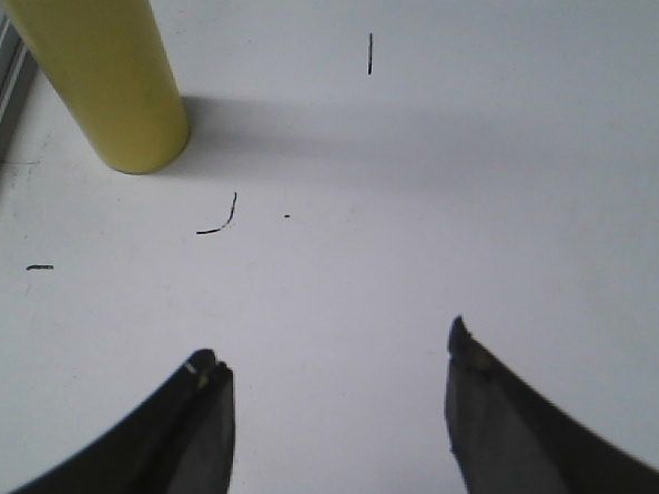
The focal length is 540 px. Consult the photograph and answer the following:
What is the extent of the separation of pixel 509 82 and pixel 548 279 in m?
0.151

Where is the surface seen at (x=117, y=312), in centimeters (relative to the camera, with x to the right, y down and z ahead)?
(-12.4, 3.8, 32.0)

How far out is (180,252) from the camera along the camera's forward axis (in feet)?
1.104

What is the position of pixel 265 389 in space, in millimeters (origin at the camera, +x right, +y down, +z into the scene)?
(-36, 79, 306)

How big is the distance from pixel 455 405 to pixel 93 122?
10.68 inches

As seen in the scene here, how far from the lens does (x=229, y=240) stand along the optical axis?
34.1 centimetres

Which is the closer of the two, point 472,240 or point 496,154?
point 472,240

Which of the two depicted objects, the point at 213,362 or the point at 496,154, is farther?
the point at 496,154

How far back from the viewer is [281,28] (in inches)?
16.09

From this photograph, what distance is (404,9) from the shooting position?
42.1cm

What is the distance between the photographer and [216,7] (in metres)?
0.414

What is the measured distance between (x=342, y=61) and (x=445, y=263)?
170mm

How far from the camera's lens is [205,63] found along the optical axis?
39.2cm

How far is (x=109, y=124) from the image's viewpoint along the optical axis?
0.307 meters

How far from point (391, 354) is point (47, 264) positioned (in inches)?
8.32

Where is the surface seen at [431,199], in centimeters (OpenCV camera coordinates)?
(6.6, -3.1, 35.7)

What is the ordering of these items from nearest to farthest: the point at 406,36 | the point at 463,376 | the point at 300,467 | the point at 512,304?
the point at 463,376 < the point at 300,467 < the point at 512,304 < the point at 406,36

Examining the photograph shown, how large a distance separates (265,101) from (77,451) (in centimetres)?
24.5

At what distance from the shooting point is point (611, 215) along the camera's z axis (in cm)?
35.5

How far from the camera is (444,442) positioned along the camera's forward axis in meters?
0.298

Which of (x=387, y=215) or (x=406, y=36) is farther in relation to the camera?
(x=406, y=36)

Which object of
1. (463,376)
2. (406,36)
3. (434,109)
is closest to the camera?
(463,376)
